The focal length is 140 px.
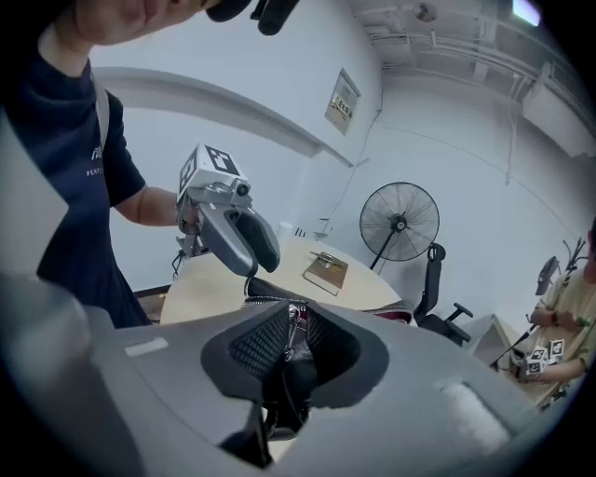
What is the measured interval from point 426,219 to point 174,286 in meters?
1.734

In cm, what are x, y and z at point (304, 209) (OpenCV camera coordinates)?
(7.2, -25.4, 156.4)

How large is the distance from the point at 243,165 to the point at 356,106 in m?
1.359

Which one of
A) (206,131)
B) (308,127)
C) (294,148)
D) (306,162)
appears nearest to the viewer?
(206,131)

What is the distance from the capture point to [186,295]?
0.334m

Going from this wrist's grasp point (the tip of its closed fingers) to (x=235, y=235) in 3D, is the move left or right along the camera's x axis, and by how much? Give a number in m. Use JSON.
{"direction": "left", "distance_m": 0.059}

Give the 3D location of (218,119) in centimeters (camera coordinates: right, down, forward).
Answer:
(-47.5, -66.5, 63.6)

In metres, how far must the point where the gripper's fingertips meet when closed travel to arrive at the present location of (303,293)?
0.434

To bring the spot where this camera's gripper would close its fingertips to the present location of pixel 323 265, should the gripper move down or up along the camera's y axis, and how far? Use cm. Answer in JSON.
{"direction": "down", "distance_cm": 10.4}

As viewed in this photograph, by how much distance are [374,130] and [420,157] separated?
26.30 inches

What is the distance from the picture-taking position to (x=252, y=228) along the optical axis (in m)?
0.205

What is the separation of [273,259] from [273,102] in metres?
0.978

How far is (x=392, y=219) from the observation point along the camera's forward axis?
47.82 inches

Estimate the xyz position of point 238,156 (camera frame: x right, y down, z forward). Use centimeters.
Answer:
(-40.8, -51.1, 85.5)

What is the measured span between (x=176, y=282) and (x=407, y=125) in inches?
93.93

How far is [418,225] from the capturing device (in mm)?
1085

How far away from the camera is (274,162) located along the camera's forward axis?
41.91 inches

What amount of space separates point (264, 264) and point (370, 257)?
71.30 inches

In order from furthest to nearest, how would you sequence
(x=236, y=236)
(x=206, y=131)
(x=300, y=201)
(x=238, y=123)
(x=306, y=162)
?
1. (x=300, y=201)
2. (x=306, y=162)
3. (x=238, y=123)
4. (x=206, y=131)
5. (x=236, y=236)

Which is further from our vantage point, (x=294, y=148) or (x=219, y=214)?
(x=294, y=148)

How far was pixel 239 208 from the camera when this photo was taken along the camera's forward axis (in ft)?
0.667

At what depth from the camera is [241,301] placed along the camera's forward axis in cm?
39.3

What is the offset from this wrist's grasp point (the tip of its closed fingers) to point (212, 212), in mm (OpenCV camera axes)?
(-91, -75, 40)

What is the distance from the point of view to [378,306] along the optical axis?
0.533 meters

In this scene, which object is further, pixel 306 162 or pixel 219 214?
pixel 306 162

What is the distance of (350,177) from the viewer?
5.712 ft

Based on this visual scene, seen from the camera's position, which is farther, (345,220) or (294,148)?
(345,220)
